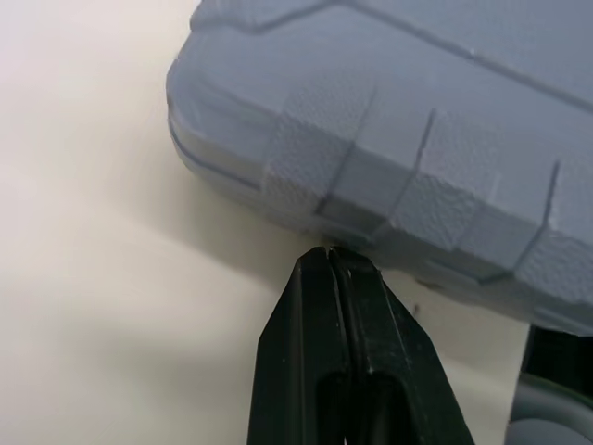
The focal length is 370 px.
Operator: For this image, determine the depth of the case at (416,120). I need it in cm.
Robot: 6.2 cm
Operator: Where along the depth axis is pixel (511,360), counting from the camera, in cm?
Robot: 10.3 cm
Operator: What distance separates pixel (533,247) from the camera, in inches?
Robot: 2.5 in
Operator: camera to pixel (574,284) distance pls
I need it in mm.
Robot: 64 mm
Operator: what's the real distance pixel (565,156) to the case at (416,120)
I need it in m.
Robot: 0.028 m
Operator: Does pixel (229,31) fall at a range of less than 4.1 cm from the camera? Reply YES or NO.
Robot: NO
